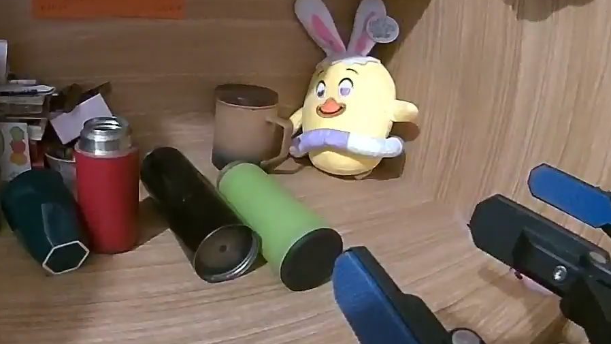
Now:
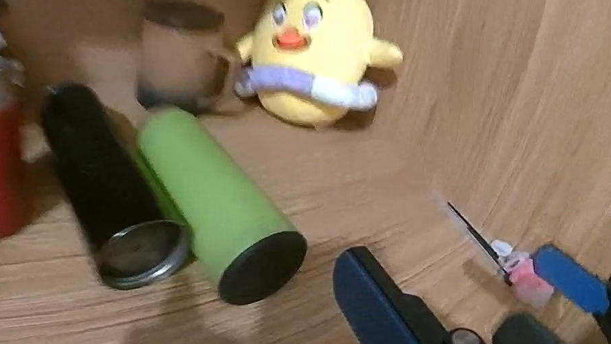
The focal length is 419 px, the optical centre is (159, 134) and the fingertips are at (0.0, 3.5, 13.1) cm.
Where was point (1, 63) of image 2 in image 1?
[122, 122]
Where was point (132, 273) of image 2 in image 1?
[219, 270]
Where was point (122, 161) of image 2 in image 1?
[206, 193]
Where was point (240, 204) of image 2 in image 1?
[292, 215]
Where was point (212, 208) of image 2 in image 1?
[273, 220]
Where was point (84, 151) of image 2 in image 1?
[177, 190]
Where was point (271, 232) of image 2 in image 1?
[314, 229]
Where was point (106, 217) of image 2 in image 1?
[198, 231]
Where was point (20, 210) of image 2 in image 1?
[134, 233]
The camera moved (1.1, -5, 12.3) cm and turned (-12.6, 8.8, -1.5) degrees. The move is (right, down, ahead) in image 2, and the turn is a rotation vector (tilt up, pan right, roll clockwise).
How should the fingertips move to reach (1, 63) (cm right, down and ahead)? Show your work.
Same point in image 1: (122, 122)
Lens distortion: too large to triangulate
Estimated depth ≈ 25.4 cm
Right of the camera ≈ -10.2 cm
Down from the camera ≈ -4.6 cm
From the fingertips = (right, down, depth) - fingertips = (-10.2, -4.6, 25.4) - (0.0, 3.5, 13.1) = (-10.2, -8.1, 12.3) cm
If I closed now, would that point be between the fingertips? no
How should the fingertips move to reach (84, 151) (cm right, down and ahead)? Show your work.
Same point in image 1: (177, 190)
Lens distortion: small
Corrected for the turn = (177, 190) rotated by (12.6, -8.8, 1.5) degrees = (112, 97)
Parallax in y = 97 - 151 = -54 px
Pixels from centre = 97 - 134 = -37 px
Depth = (focal length × move down - pixels from centre × move ahead) / parallax = (419 × (-5) - (-37) × 12.3) / (-54) = (-2095 - (-455.1)) / (-54) = -1639.9 / (-54) = 30.4 cm
Right of the camera = (x - centre x) × depth / focal length = (84 - 159) × 30.4 / 419 = -5.4 cm
Down from the camera = (y - centre y) × depth / focal length = (151 - 134) × 30.4 / 419 = 1.2 cm
From the fingertips = (right, down, depth) - fingertips = (-5.4, 1.2, 30.4) - (0.0, 3.5, 13.1) = (-5.4, -2.3, 17.3) cm
If I closed now, would that point be between the fingertips? no
